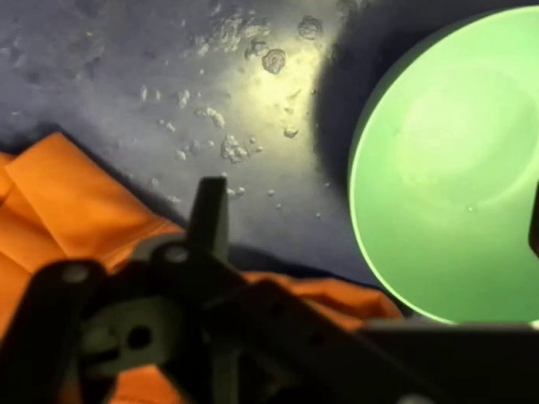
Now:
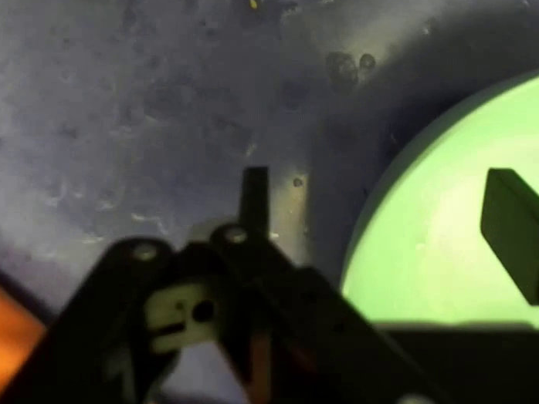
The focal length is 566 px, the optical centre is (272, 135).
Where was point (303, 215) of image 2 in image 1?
[316, 115]
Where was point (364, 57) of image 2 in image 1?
[363, 1]
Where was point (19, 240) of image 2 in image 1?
[111, 133]
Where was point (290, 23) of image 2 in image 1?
out of view
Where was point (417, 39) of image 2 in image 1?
out of view
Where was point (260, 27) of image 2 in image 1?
out of view
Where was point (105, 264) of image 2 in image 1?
on the gripper
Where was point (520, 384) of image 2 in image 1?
on the gripper
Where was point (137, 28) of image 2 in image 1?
out of view
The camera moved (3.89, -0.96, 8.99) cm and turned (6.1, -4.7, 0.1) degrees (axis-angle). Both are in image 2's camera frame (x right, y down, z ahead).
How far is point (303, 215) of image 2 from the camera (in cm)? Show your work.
Same point in image 1: (316, 115)
Lens distortion: small
With the camera's turn undone = (316, 115) rotated by (-6.1, 4.7, -0.1) degrees = (363, 175)
Parallax in x = 363 - 303 = 60 px
Pixels from centre = 363 - 272 = 91 px
Depth = (focal length × move right - pixels from centre × move ahead) / parallax = (566 × 3.89 - 91 × 8.99) / 60 = (2201.74 - 818.09) / 60 = 1383.65 / 60 = 23.1 cm
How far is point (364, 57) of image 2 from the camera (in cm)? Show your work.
Same point in image 1: (363, 1)
Lens distortion: small
With the camera's turn undone = (363, 1) rotated by (-6.1, 4.7, -0.1) degrees = (409, 61)
Parallax in x = 409 - 364 = 45 px
Pixels from centre = 409 - 272 = 137 px
Depth = (focal length × move right - pixels from centre × move ahead) / parallax = (566 × 3.89 - 137 × 8.99) / 45 = (2201.74 - 1231.63) / 45 = 970.11 / 45 = 21.6 cm
